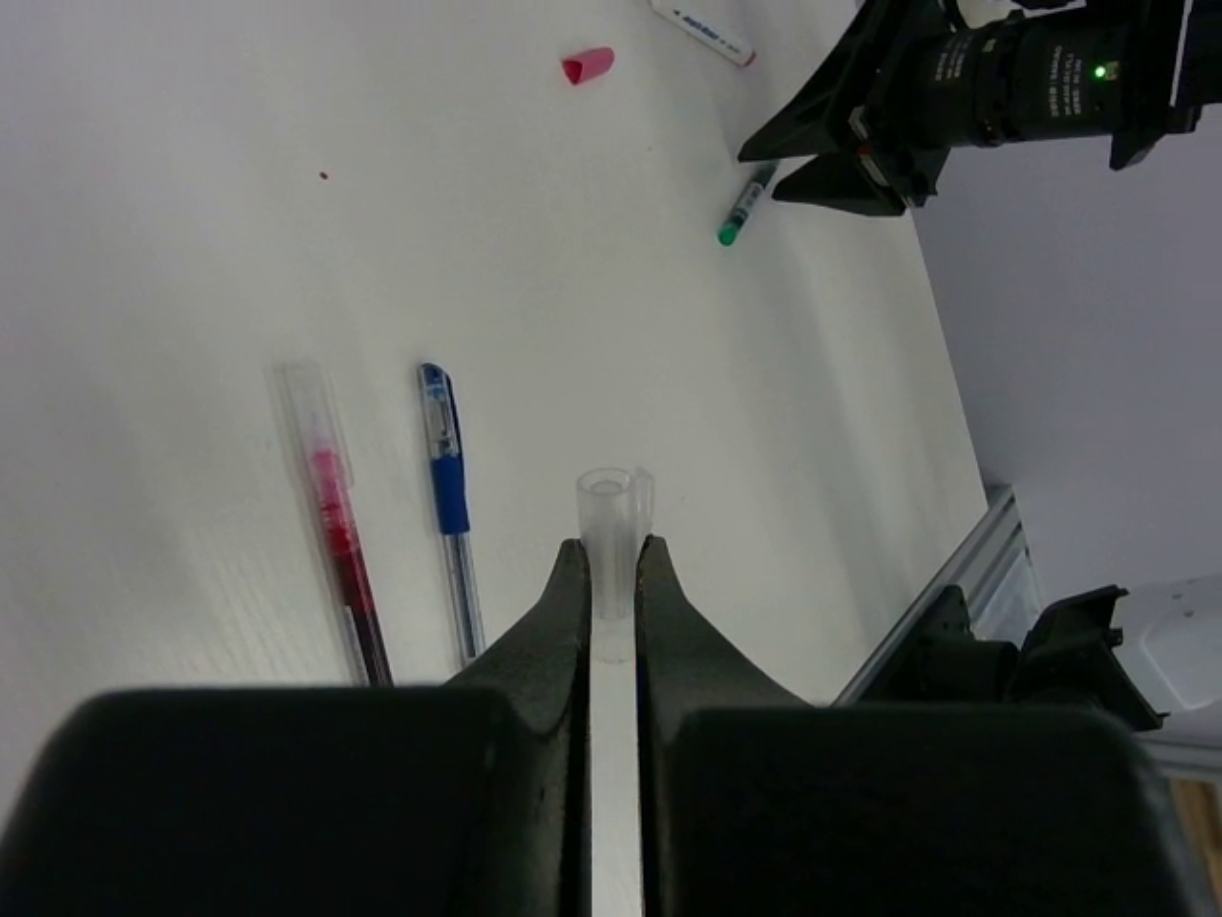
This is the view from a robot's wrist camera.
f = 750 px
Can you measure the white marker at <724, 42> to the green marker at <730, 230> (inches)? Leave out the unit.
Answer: 5
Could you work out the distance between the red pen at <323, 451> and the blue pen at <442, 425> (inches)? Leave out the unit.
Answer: 2
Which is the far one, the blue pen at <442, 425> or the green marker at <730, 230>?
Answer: green marker
